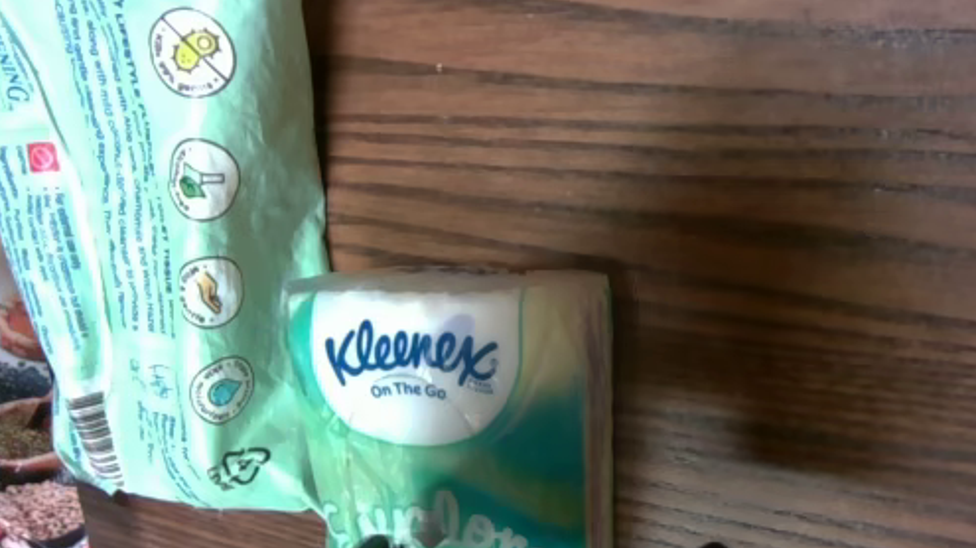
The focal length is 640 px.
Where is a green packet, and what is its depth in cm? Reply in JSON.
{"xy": [129, 91], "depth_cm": 10.4}
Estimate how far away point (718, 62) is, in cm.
10.2
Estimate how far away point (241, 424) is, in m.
0.12
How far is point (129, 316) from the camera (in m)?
0.12
